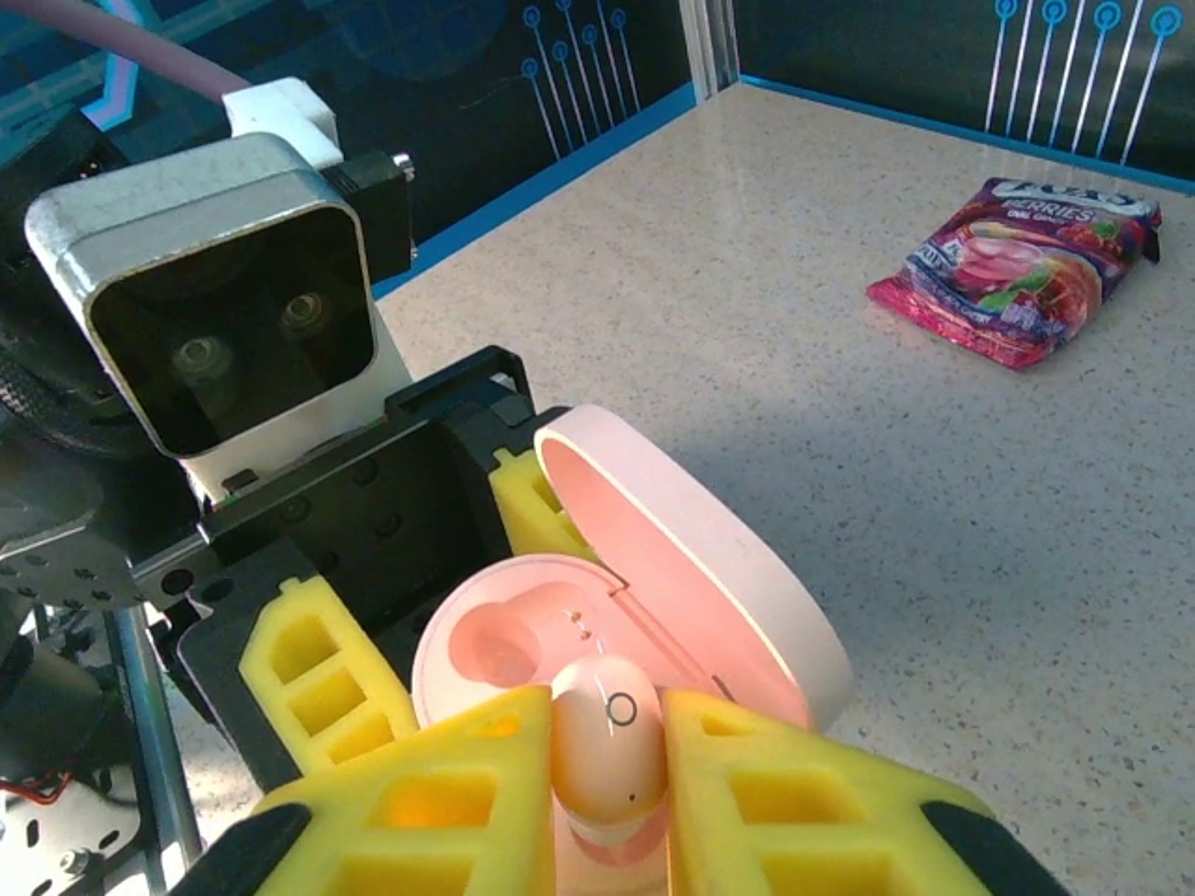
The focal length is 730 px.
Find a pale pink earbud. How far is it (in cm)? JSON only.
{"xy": [607, 719], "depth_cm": 8.7}
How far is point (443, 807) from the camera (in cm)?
7.3
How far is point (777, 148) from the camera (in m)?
0.657
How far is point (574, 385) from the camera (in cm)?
51.6
